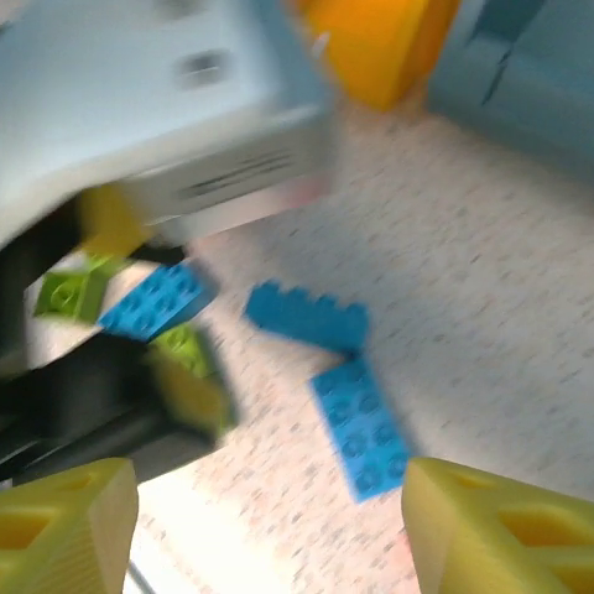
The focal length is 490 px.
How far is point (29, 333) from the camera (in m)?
0.097
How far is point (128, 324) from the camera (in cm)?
28.5
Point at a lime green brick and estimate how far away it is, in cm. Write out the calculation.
Position in the image: (71, 296)
Edges: (41, 289), (102, 298)
Span in pixels = sqrt((102 - 41)^2 + (298 - 289)^2) = 62 px
True span ≈ 3.8 cm
Distance = focal length * true span / span in pixels = 490 * 3.8 / 62 = 30.0 cm
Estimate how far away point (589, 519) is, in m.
0.065
